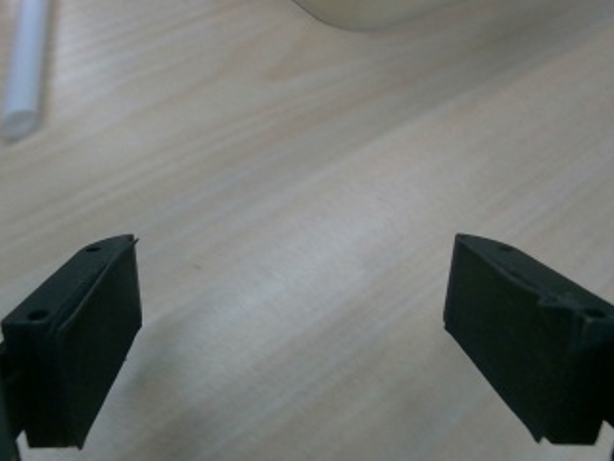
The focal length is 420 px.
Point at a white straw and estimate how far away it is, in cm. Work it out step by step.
Position in the image: (22, 102)
Edges: (10, 68), (40, 71)
Size in the image = √((40 - 10)² + (71 - 68)²) = 30 px
True size ≈ 1.1 cm
Distance = focal length × true size / size in the image = 420 × 1.1 / 30 = 15.4 cm
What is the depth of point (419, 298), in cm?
12.7
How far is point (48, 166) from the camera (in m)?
0.145
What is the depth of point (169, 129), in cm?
15.6
